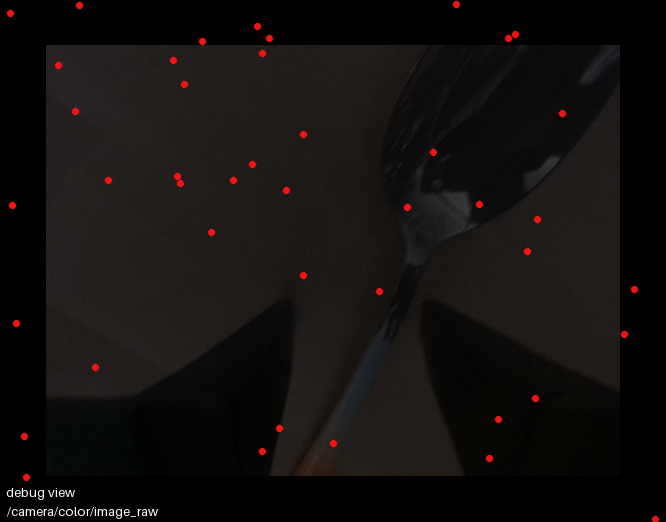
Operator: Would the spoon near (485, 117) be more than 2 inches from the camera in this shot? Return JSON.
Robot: {"value": true}
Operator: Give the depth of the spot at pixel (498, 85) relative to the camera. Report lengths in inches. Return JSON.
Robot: {"value_in": 3.0}
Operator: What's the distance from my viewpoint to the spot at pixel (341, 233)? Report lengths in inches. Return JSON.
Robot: {"value_in": 3.4}
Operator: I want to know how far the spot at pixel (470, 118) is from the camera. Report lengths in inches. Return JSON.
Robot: {"value_in": 3.1}
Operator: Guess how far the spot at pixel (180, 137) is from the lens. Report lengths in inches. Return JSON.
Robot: {"value_in": 3.0}
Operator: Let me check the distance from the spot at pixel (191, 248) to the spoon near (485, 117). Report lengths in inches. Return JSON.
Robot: {"value_in": 2.7}
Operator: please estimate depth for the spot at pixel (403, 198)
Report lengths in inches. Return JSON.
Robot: {"value_in": 3.4}
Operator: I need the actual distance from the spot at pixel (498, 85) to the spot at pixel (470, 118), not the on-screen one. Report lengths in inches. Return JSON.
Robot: {"value_in": 0.3}
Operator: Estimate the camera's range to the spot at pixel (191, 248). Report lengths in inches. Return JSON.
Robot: {"value_in": 3.3}
